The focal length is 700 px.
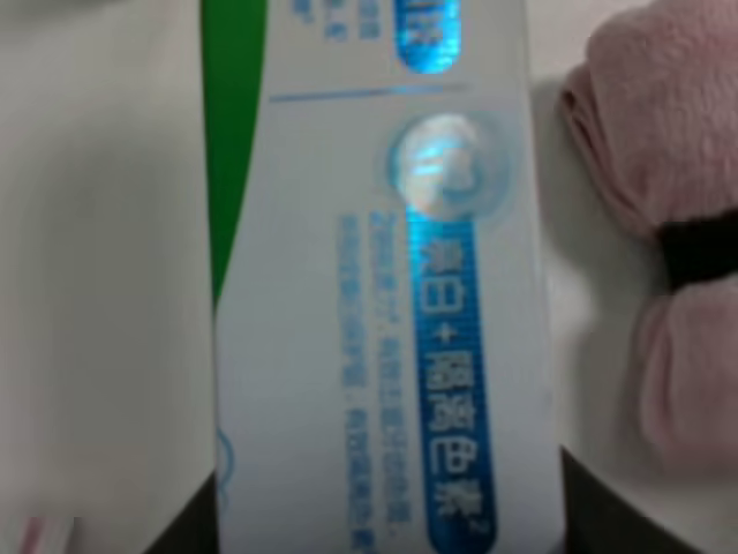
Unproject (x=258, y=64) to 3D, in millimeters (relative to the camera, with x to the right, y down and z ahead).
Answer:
(-12, -23, 78)

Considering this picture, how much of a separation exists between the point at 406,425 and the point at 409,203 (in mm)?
24

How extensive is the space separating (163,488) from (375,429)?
186mm

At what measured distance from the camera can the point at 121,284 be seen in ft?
0.821

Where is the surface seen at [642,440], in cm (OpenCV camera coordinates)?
(9.5, 5.9, 24.6)

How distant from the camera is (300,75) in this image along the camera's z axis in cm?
7.8

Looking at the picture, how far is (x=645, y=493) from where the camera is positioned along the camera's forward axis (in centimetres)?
24.2

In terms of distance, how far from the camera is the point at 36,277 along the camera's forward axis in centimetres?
24.9

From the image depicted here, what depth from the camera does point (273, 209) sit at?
77 mm

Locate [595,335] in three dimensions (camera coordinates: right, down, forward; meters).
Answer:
(0.081, 0.023, 0.251)

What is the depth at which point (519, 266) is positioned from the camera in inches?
3.03

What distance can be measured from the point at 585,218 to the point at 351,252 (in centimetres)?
20.0

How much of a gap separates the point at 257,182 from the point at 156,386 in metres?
0.185

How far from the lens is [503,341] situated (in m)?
0.077

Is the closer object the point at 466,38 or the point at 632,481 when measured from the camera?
the point at 466,38

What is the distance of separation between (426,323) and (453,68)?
0.093 feet

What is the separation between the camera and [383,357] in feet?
0.250

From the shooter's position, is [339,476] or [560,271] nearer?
[339,476]

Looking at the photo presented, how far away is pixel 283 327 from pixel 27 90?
0.229 meters

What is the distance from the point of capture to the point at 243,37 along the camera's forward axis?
0.255 ft

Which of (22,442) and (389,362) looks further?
(22,442)
